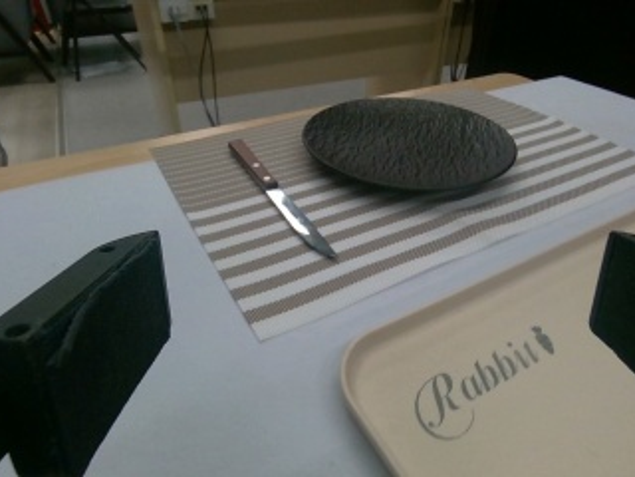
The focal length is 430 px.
### Please compute the straight-line distance between the spot at pixel (451,227) and the spot at pixel (451,50). (Unit: centimeters) Round it. Write numbers in words.
One hundred eighty-eight centimetres.

### In this picture, how far from the camera is the spot at pixel (397,171), in centimeters? Round it. Write numbers in words.
Thirty-nine centimetres.

### how far is the spot at pixel (387,209) from the spot at pixel (397,171) in real life
(Unit: centimeters) Round it. Write numbers in words.
Five centimetres.

